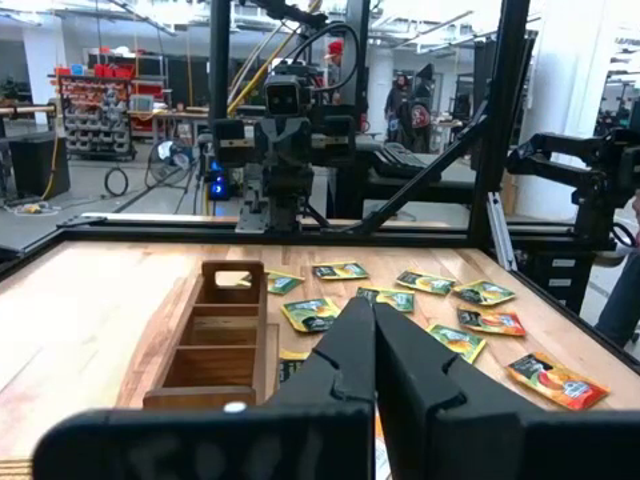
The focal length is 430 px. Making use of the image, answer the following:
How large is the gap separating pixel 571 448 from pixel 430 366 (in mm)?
35

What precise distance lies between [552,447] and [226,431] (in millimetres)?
28

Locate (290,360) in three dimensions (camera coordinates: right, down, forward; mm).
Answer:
(-29, 117, 418)

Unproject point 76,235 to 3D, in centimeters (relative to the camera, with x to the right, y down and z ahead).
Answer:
(-38.1, -0.7, 68.9)

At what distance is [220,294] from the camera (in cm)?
47.9

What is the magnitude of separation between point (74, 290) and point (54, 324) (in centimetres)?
8.3

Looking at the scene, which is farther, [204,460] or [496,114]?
[496,114]

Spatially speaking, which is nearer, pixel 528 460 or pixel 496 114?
pixel 528 460

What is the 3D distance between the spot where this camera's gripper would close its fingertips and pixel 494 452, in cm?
6.6

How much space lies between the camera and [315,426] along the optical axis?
36 millimetres

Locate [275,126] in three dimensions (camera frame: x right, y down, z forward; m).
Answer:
(-0.057, -0.148, 0.564)

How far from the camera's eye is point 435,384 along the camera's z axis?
0.065 metres

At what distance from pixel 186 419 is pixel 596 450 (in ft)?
0.116

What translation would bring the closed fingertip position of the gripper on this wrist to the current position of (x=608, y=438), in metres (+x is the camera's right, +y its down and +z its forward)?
(0.010, -0.003, -0.073)

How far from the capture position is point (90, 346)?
1.411 ft

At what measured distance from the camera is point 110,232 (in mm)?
697

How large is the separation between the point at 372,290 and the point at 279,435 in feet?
1.778

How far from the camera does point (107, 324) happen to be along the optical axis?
467 mm

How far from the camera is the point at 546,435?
36 mm

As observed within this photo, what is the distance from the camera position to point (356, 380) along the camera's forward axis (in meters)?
0.066

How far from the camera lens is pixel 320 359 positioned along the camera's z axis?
0.236ft

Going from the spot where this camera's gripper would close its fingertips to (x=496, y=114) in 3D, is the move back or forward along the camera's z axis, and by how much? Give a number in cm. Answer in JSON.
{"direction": "forward", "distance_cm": 56.0}
